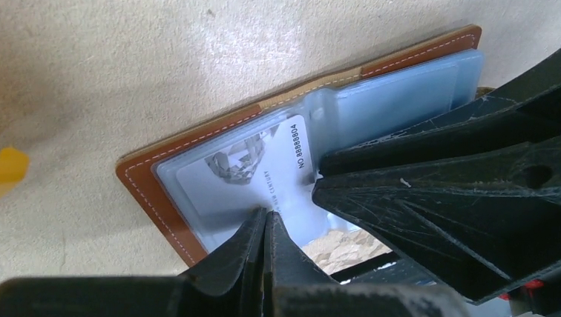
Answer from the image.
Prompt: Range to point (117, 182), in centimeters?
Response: The depth is 12.1 cm.

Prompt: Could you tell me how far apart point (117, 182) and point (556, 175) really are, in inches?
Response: Close to 5.6 in.

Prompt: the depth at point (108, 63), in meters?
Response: Point (108, 63) sits about 0.096 m away.

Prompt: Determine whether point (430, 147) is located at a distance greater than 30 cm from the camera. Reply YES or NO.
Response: NO

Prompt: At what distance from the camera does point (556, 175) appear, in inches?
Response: I'd say 3.4 in.

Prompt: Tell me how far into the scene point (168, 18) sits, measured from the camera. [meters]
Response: 0.096 m, roughly.

